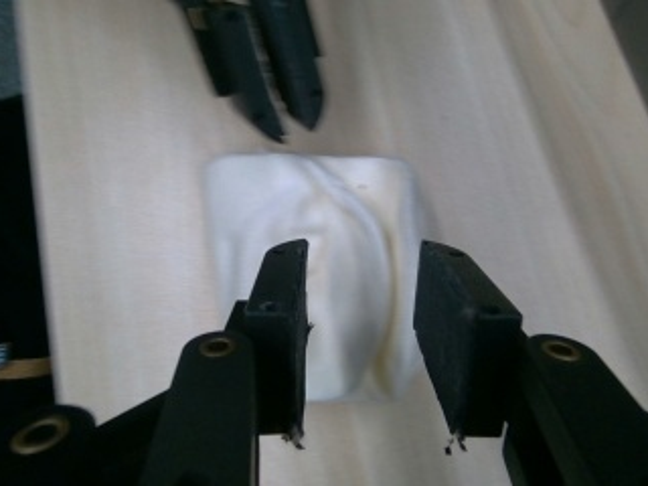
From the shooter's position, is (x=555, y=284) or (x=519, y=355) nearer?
(x=519, y=355)

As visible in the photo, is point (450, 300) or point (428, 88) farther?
point (428, 88)

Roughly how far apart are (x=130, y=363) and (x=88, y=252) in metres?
0.05

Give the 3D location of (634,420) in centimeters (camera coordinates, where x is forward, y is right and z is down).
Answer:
(5.4, 3.8, 2.2)

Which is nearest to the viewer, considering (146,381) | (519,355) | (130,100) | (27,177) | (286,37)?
(519,355)

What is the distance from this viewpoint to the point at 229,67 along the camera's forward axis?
0.12m

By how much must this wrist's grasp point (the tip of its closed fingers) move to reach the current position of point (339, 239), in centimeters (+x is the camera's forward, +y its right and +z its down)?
(2.0, -0.3, -0.7)

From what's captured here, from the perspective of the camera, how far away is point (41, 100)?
18.5 cm

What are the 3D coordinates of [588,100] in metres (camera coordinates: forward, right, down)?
(0.179, 0.108, -0.058)

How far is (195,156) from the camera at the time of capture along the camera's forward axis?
179 mm

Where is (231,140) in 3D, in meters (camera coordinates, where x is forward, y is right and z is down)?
(0.180, -0.038, -0.042)

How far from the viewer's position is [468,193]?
17.4 cm

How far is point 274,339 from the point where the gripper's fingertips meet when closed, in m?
0.04

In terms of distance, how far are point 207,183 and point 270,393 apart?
121mm

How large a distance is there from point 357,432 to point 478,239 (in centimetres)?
8.5

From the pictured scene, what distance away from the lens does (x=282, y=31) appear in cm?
11.9

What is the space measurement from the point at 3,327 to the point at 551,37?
318 mm

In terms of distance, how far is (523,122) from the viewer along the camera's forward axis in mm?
178

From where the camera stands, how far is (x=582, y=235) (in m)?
0.17

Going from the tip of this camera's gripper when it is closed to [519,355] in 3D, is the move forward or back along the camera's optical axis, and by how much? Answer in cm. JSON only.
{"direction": "back", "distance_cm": 4.3}

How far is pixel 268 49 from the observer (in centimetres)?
12.7

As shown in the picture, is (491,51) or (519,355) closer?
(519,355)

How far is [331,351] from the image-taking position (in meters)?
0.14

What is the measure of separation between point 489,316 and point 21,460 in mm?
65

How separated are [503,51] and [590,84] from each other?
0.04 meters

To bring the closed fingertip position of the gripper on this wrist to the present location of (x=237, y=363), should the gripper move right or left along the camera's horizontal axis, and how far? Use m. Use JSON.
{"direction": "left", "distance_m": 0.020}

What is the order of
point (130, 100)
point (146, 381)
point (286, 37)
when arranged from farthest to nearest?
point (130, 100) > point (146, 381) > point (286, 37)
